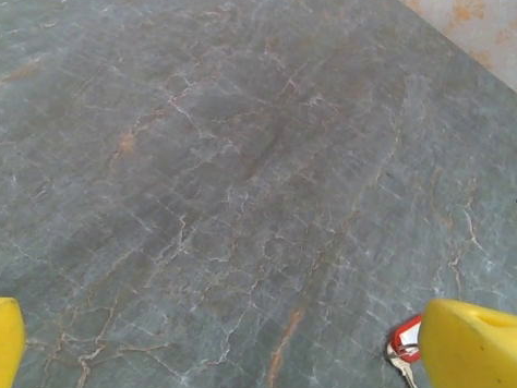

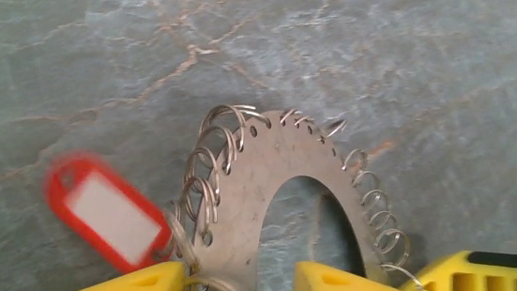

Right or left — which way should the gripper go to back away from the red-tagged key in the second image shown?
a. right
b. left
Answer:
a.
